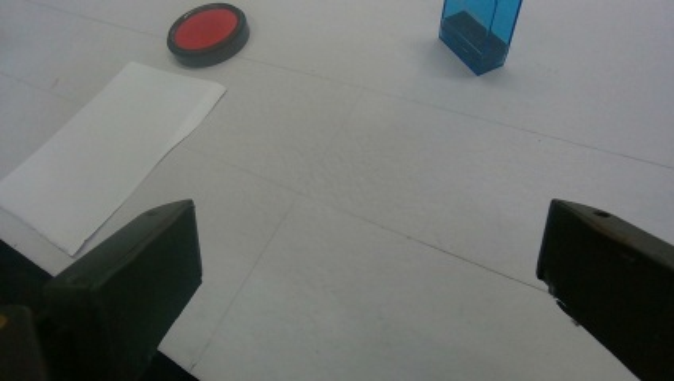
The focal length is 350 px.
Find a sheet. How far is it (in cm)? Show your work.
Location: (112, 150)
Edges: (30, 224), (175, 73)
Span in pixels = √((175 − 30)² + (224 − 73)²) = 209 px
Actual span ≈ 15.0 cm
Depth = focal length × actual span / span in pixels = 350 × 15.0 / 209 = 25.1 cm
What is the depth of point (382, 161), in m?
0.21
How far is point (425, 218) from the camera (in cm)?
18.9
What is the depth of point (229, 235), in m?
0.20
